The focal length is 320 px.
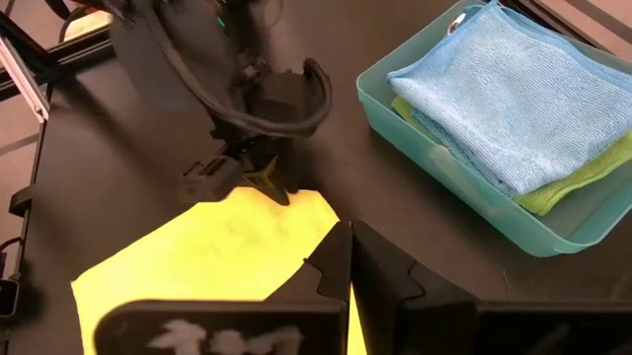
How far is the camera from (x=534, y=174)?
276mm

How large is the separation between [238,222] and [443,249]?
8.57 inches

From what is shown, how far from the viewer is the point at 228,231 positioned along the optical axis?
0.356 m

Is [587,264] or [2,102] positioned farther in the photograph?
[2,102]

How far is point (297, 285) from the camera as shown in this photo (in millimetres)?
62

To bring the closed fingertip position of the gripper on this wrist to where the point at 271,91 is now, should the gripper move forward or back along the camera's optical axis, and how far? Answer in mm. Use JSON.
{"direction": "forward", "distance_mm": 147}

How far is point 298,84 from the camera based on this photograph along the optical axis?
0.831 ft

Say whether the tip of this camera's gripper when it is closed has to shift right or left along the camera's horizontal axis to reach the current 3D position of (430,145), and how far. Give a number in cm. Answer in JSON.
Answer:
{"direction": "right", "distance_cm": 9.7}

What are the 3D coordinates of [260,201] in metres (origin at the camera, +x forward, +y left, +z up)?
(0.366, 0.064, -0.027)

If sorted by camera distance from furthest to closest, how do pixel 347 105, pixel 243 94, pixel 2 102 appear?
pixel 2 102 → pixel 347 105 → pixel 243 94

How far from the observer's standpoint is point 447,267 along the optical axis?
296mm

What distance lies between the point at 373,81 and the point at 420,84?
5.0 cm

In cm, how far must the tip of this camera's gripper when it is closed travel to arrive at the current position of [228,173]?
15.8

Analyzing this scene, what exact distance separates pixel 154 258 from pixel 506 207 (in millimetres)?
364

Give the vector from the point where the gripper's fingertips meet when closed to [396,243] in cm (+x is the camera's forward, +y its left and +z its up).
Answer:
(20.8, -6.9, -4.6)

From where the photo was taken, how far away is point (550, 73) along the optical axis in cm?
30.6

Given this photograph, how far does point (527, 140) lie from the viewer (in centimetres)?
29.5

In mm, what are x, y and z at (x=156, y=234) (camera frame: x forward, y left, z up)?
(375, 189, -66)

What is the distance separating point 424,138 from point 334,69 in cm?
20.6

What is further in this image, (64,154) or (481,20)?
(64,154)

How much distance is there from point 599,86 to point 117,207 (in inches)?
21.36

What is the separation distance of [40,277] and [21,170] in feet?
0.683

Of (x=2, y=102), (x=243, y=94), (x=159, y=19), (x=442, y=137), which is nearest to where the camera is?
(x=159, y=19)

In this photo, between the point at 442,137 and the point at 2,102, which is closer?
the point at 442,137

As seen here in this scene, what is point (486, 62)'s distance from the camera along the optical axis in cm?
33.3

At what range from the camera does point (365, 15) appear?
489mm

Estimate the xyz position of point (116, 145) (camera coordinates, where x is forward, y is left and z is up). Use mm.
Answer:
(464, 294, 48)
